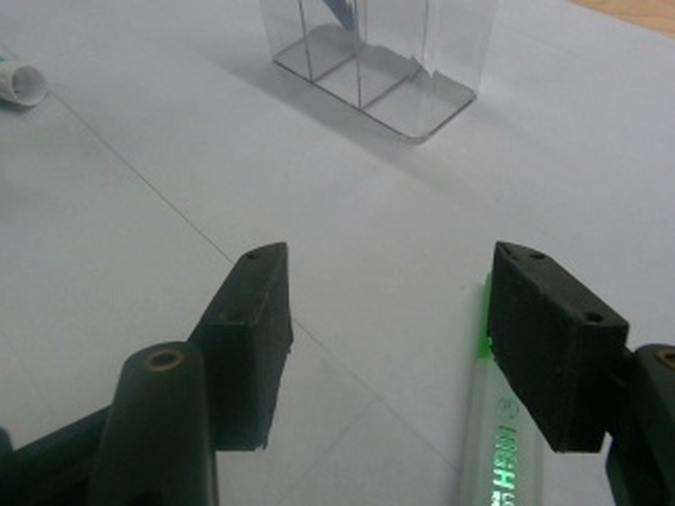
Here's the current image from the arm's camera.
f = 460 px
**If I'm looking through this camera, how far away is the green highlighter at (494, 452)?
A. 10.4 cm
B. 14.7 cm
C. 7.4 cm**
B. 14.7 cm

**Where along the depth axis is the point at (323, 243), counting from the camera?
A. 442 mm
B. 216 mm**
B. 216 mm

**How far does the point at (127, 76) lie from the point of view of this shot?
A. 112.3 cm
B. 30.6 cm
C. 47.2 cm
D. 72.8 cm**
B. 30.6 cm

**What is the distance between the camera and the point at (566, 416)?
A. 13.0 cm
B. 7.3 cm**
B. 7.3 cm

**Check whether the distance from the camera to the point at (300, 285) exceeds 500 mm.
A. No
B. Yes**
A. No

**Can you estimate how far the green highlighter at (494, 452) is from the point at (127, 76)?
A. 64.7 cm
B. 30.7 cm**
B. 30.7 cm

